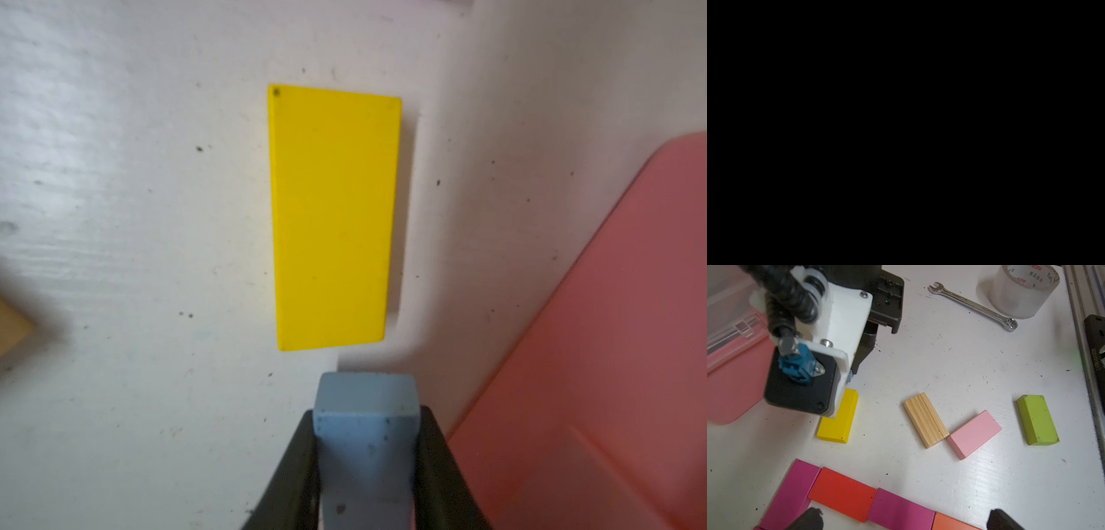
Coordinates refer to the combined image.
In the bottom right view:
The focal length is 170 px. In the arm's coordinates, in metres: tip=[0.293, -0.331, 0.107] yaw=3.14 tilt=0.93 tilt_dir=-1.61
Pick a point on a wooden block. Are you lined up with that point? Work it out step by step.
Wooden block: pixel (925, 419)
Where the gripper would land if lowered vertically: (902, 513)
Offset right in the picture ≈ 0.027 m
Offset up in the picture ≈ 0.092 m
Picture right, in the arm's axes = (cos(yaw), sin(yaw)) = (cos(3.14), sin(3.14)) = (-1.000, 0.002)
Picture up, in the arm's axes = (-sin(yaw), cos(yaw)) = (-0.002, -1.000)
Move = offset right × picture right + offset up × picture up = 0.027 × (-1.000, 0.002) + 0.092 × (-0.002, -1.000) = (-0.027, -0.092) m
New position = tip + move = (0.293, -0.331) + (-0.027, -0.092) = (0.266, -0.423) m
Length of the move = √((-0.027)² + (-0.092)²) = 0.096 m
Lined up (within 0.02 m)? 0.096 ≥ 0.02, so no
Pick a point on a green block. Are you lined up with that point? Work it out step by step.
Green block: pixel (1037, 419)
Where the gripper would land if lowered vertically: (902, 513)
Offset right in the picture ≈ 0.166 m
Offset up in the picture ≈ 0.096 m
Picture right, in the arm's axes = (cos(yaw), sin(yaw)) = (cos(3.14), sin(3.14)) = (-1.000, 0.002)
Picture up, in the arm's axes = (-sin(yaw), cos(yaw)) = (-0.002, -1.000)
Move = offset right × picture right + offset up × picture up = 0.166 × (-1.000, 0.002) + 0.096 × (-0.002, -1.000) = (-0.166, -0.096) m
New position = tip + move = (0.293, -0.331) + (-0.166, -0.096) = (0.127, -0.427) m
Length of the move = √((-0.166)² + (-0.096)²) = 0.192 m
Lined up (within 0.02 m)? 0.192 ≥ 0.02, so no
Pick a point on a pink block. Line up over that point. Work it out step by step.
Pink block: pixel (974, 434)
Where the gripper would land if lowered vertically: (902, 513)
Offset right in the picture ≈ 0.082 m
Offset up in the picture ≈ 0.076 m
Picture right, in the arm's axes = (cos(yaw), sin(yaw)) = (cos(3.14), sin(3.14)) = (-1.000, 0.002)
Picture up, in the arm's axes = (-sin(yaw), cos(yaw)) = (-0.002, -1.000)
Move = offset right × picture right + offset up × picture up = 0.082 × (-1.000, 0.002) + 0.076 × (-0.002, -1.000) = (-0.082, -0.076) m
New position = tip + move = (0.293, -0.331) + (-0.082, -0.076) = (0.211, -0.407) m
Length of the move = √((-0.082)² + (-0.076)²) = 0.112 m
Lined up already (within 0.02 m)? 0.112 ≥ 0.02, so no
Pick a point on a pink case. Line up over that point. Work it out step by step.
Pink case: pixel (712, 385)
Where the gripper would land if lowered vertically: (902, 513)
Offset right in the picture ≈ -0.177 m
Offset up in the picture ≈ 0.100 m
Picture right, in the arm's axes = (cos(yaw), sin(yaw)) = (cos(3.14), sin(3.14)) = (-1.000, 0.002)
Picture up, in the arm's axes = (-sin(yaw), cos(yaw)) = (-0.002, -1.000)
Move = offset right × picture right + offset up × picture up = -0.177 × (-1.000, 0.002) + 0.100 × (-0.002, -1.000) = (0.177, -0.100) m
New position = tip + move = (0.293, -0.331) + (0.177, -0.100) = (0.470, -0.431) m
Length of the move = √(0.177² + (-0.100)²) = 0.203 m
Lined up already (within 0.02 m)? 0.203 ≥ 0.02, so no
